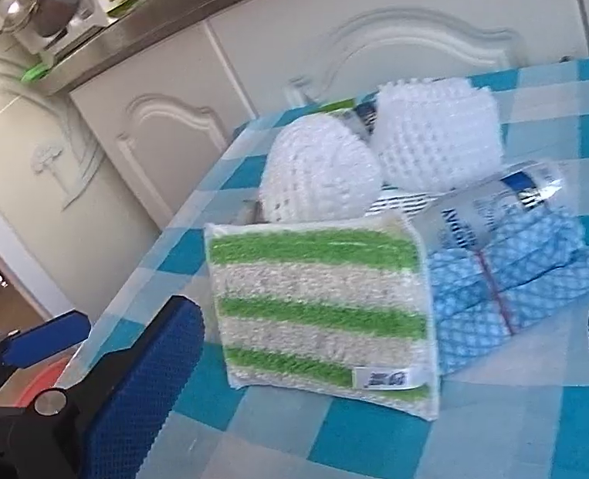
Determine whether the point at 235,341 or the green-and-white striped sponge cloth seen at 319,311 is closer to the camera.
Weighing the point at 235,341 against the green-and-white striped sponge cloth seen at 319,311 for camera distance, the nearer is the green-and-white striped sponge cloth seen at 319,311.
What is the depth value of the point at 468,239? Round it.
The point at 468,239 appears at a camera distance of 23 cm.
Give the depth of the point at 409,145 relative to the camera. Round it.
The z-distance from the camera to the point at 409,145 is 28 cm.
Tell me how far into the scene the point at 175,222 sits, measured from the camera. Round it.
The depth of the point at 175,222 is 48 cm.
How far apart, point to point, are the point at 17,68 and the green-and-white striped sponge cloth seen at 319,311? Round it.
The distance from the point at 17,68 to the green-and-white striped sponge cloth seen at 319,311 is 85 cm.
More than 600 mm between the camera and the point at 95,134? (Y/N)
Y
